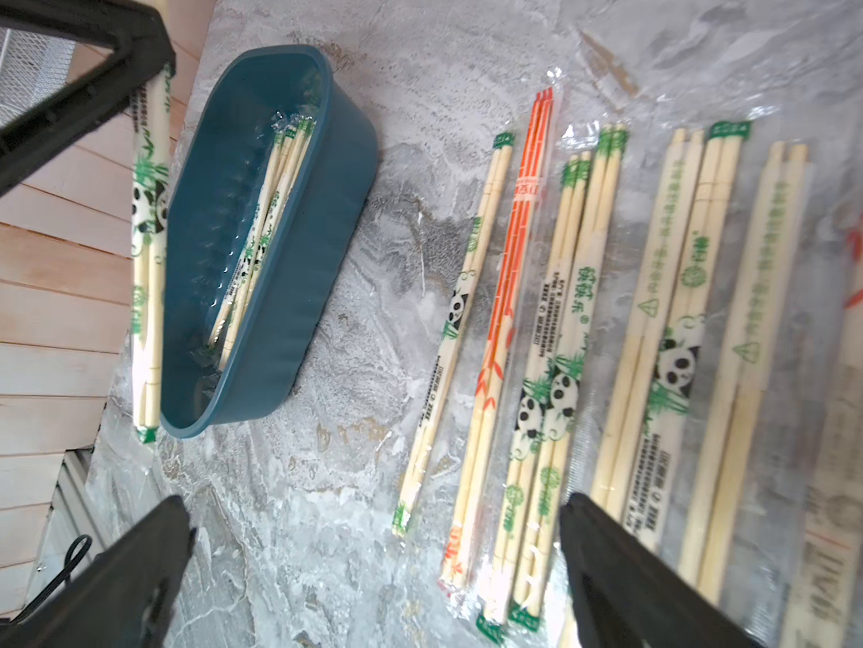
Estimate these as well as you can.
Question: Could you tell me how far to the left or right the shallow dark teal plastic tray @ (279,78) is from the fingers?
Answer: 8 centimeters to the left

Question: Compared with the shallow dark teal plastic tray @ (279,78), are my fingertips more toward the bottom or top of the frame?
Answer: Bottom

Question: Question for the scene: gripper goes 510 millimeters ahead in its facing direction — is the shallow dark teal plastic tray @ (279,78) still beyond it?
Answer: No

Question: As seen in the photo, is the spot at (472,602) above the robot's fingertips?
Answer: No

